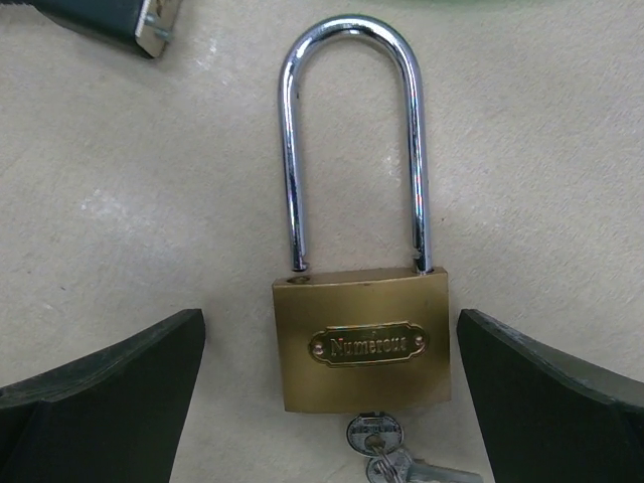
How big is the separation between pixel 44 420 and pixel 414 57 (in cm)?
13.3

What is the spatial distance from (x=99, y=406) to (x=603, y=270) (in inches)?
6.15

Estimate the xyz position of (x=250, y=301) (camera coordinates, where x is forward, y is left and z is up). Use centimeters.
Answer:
(15.5, 2.5, -2.1)

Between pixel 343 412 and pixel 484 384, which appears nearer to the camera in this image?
pixel 484 384

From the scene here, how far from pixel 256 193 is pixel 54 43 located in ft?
0.266

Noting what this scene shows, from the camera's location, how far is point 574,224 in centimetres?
14.6

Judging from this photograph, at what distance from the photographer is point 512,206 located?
0.480ft

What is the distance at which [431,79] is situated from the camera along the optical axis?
0.142 m

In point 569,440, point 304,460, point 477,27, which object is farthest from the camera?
point 304,460

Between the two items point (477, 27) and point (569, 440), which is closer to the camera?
point (569, 440)

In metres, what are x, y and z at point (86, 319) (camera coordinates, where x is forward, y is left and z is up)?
(0.159, 0.085, -0.028)

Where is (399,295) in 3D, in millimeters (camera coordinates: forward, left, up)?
(137, -25, -17)

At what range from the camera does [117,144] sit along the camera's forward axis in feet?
0.488

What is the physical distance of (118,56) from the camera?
0.474 ft

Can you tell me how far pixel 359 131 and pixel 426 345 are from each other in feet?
0.241

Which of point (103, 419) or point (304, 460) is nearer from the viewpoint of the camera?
point (103, 419)

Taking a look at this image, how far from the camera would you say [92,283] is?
0.156 metres

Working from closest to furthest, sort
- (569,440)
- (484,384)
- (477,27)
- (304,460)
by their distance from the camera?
(569,440)
(484,384)
(477,27)
(304,460)

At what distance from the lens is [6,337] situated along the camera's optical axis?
0.161 m

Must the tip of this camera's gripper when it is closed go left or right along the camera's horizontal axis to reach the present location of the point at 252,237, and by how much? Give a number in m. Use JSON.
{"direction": "left", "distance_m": 0.027}

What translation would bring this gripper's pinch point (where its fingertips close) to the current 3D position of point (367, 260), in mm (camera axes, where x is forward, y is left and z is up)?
(3, -13, 22)

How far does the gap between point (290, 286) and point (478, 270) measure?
0.215 feet

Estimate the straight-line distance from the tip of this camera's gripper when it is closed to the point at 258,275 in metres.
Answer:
0.031

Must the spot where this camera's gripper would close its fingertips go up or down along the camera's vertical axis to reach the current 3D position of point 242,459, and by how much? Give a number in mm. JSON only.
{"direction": "down", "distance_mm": 54}

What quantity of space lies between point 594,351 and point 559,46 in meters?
0.106

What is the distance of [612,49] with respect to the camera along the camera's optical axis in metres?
0.138

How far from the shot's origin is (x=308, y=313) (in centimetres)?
13.9
